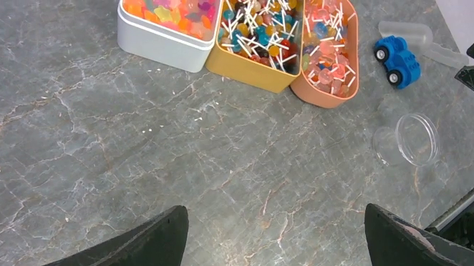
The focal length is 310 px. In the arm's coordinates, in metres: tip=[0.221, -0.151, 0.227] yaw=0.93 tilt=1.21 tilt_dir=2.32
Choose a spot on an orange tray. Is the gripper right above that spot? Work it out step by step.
Orange tray: pixel (310, 94)
Spot straight below the gripper: (189, 241)
Gap right in the picture: about 0.145 m
Gap up in the picture: about 0.200 m
Picture right, in the arm's axes = (cos(yaw), sin(yaw)) = (cos(0.93), sin(0.93)) = (0.598, 0.802)
Picture up, in the arm's axes = (-sin(yaw), cos(yaw)) = (-0.802, 0.598)
Move = gap right * picture right + gap up * picture up = 0.145 * (0.598, 0.802) + 0.200 * (-0.802, 0.598) = (-0.074, 0.236) m
New position = tip + move = (0.221, -0.151) + (-0.074, 0.236) = (0.147, 0.085) m
Distance to move = sqrt((-0.074)^2 + 0.236^2) = 0.247 m
Lined up (within 0.02 m)? 0.247 >= 0.02, so no
